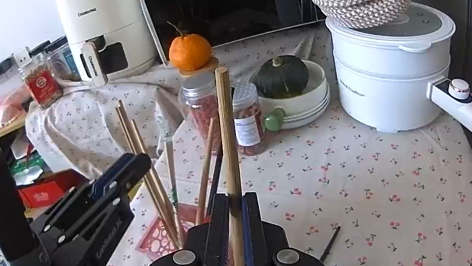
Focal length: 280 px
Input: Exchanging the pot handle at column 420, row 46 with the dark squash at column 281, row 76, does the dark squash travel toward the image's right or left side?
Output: Right
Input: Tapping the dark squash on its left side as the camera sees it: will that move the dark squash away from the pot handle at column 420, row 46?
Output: No
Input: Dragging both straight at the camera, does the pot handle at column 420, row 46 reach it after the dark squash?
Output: No
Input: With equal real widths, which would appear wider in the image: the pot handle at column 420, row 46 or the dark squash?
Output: The pot handle
